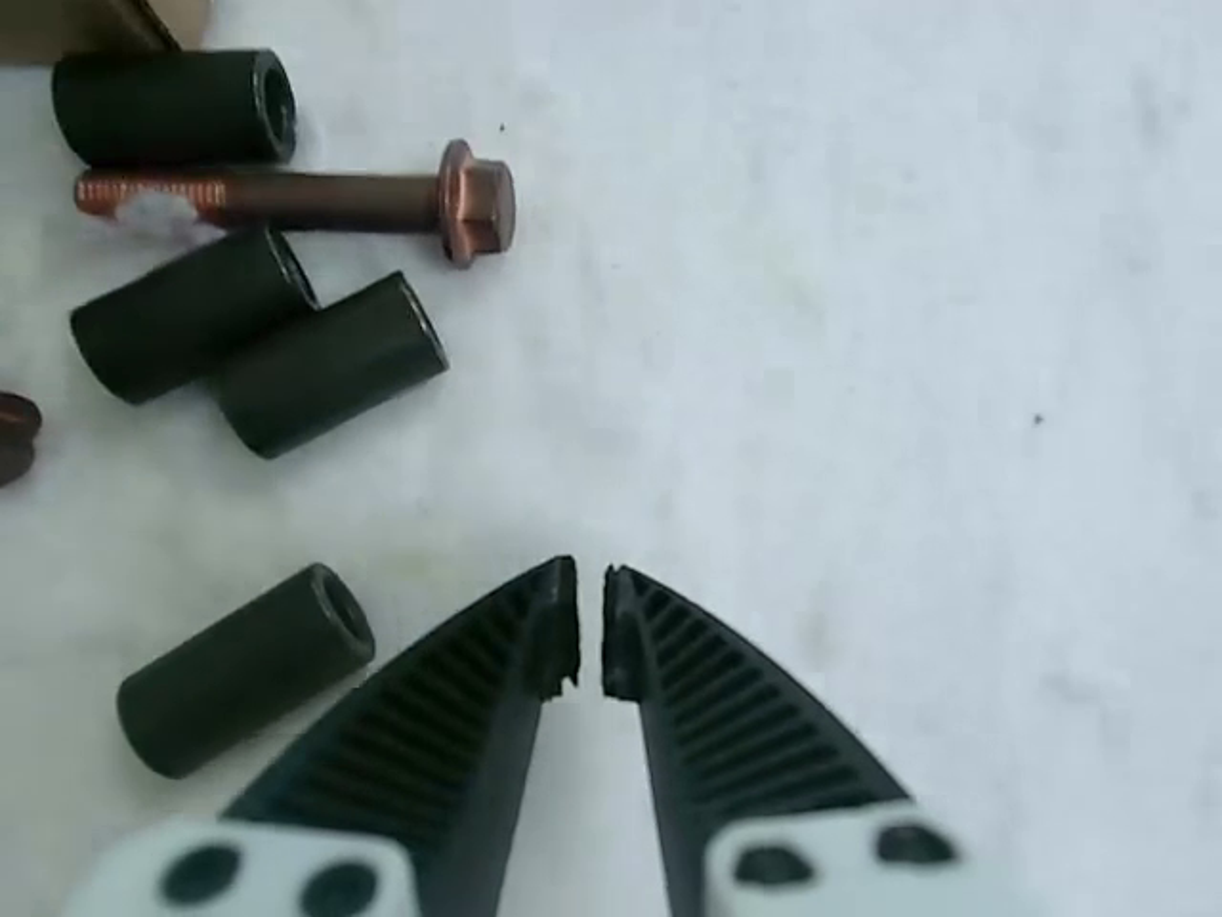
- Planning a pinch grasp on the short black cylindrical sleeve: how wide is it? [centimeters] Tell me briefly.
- About 1.7 cm.
